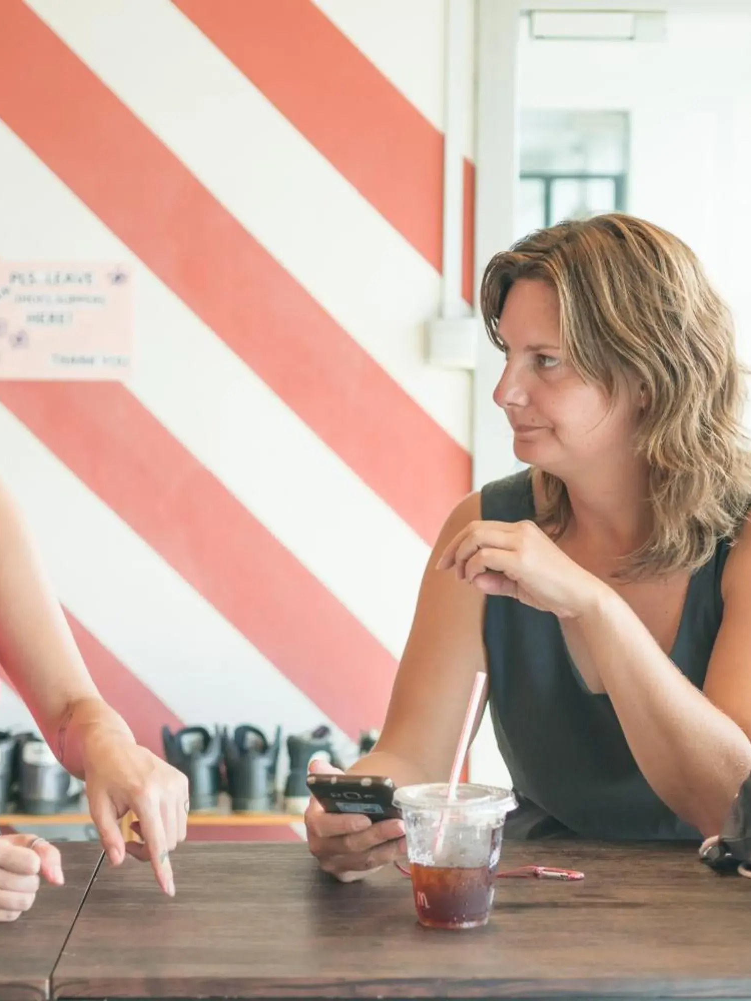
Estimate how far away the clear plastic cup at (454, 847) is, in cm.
129.4
